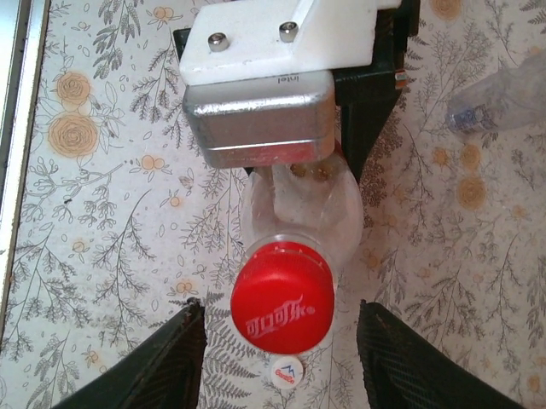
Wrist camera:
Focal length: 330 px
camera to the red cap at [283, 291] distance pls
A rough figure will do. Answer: approximately 0.09 metres
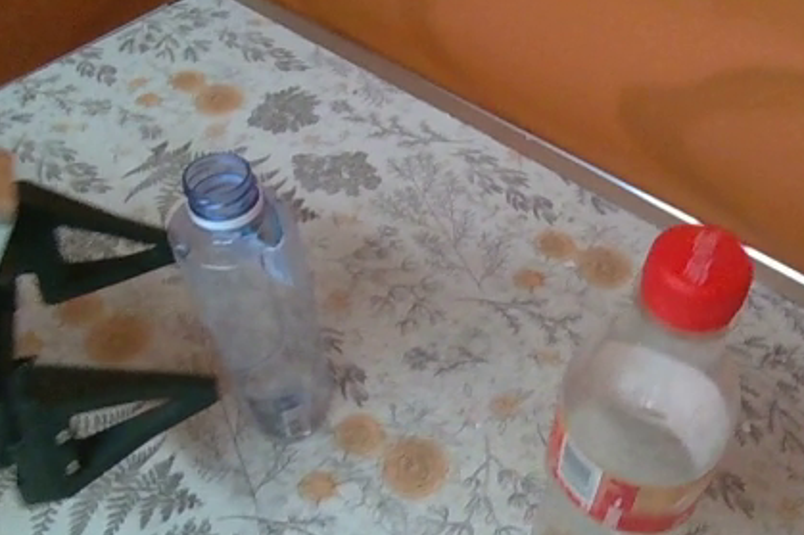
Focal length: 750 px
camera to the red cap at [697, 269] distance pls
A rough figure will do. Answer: approximately 0.20 metres
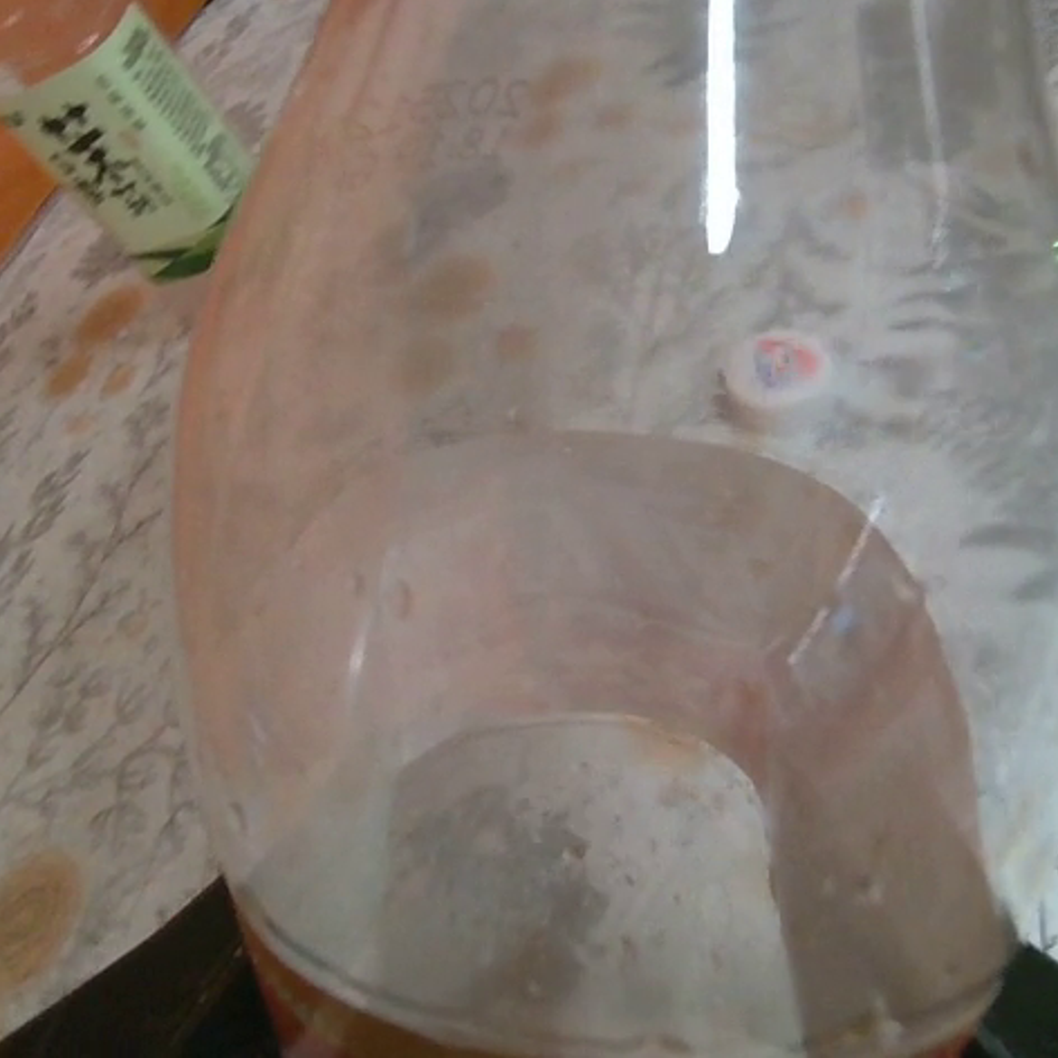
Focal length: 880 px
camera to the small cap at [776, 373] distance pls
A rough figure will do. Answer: approximately 0.28 metres
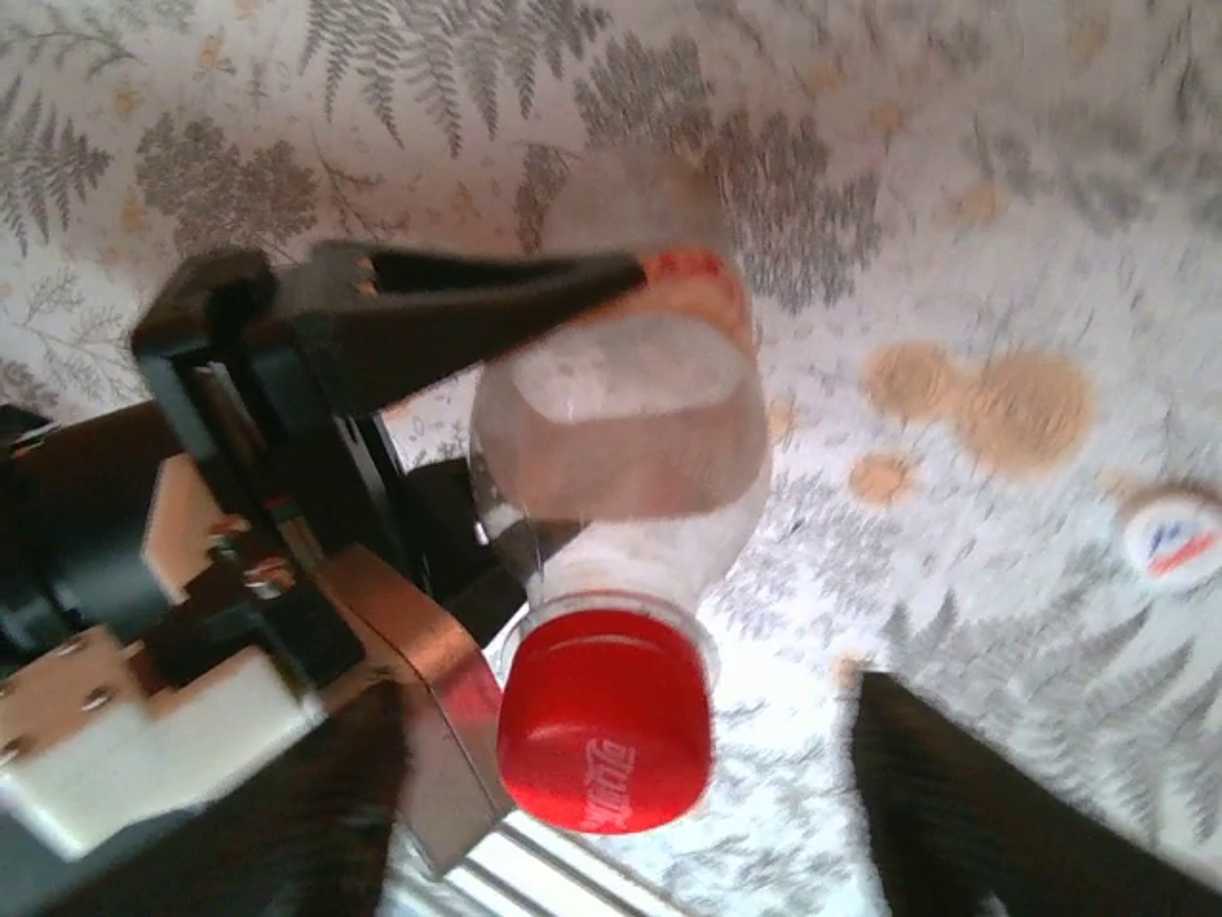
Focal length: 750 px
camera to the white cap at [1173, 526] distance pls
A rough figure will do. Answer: approximately 0.25 metres
